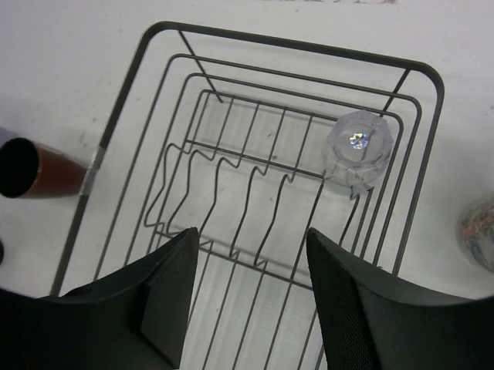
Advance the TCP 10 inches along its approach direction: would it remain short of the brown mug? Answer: No.
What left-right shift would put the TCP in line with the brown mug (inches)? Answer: Left: 10.5 inches.
